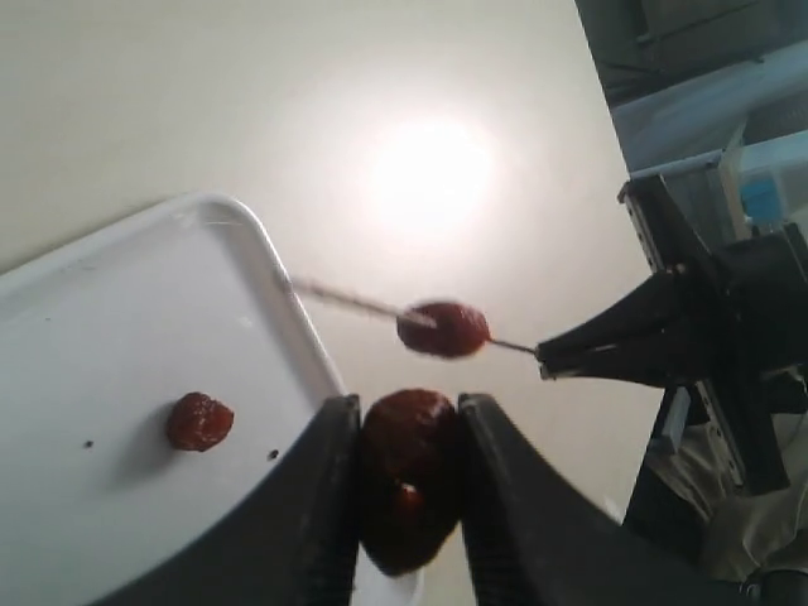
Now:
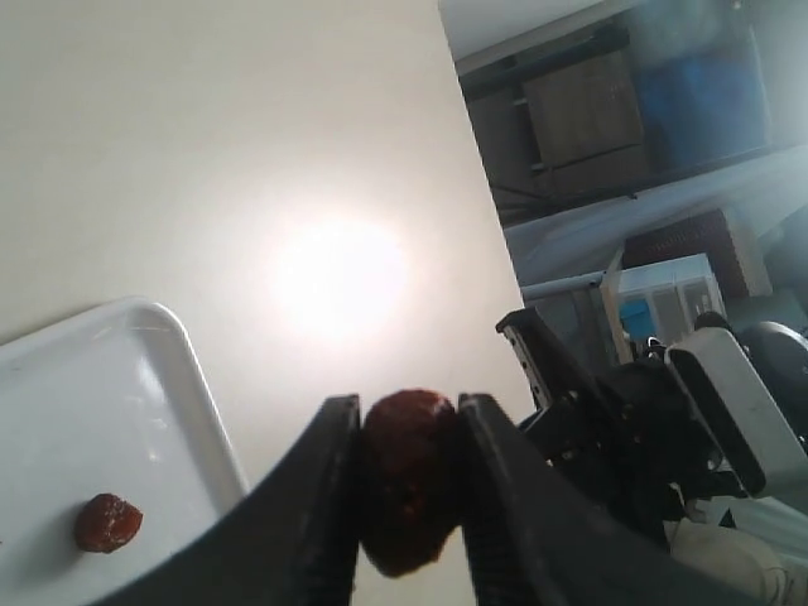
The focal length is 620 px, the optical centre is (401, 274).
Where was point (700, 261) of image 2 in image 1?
out of view
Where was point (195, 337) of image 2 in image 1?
[274, 232]
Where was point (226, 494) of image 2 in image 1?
[320, 391]
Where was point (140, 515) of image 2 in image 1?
[231, 414]
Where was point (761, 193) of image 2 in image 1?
out of view
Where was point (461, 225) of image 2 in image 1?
[561, 101]
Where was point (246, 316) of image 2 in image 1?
[328, 208]
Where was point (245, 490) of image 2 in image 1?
[339, 387]
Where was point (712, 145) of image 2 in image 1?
out of view
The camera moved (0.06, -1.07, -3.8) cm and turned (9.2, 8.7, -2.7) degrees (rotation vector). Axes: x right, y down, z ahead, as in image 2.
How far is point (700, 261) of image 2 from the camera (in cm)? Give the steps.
In image 1: out of view, so can't triangulate
Depth ≈ 190.9 cm
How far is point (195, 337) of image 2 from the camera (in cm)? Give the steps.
In image 1: (274, 232)
Lens distortion: small
Without the rotation = (274, 232) rotated by (-9.2, -8.7, 2.7) degrees = (171, 324)
Parallax in x = 171 - 195 = -24 px
Pixels from centre = 171 - 401 = -230 px
Depth = (focal length × move right - pixels from centre × move ahead) / parallax = (620 × 0.06 - (-230) × (-3.8)) / (-24) = (37.2 - 874) / (-24) = -836.8 / (-24) = 34.9 cm
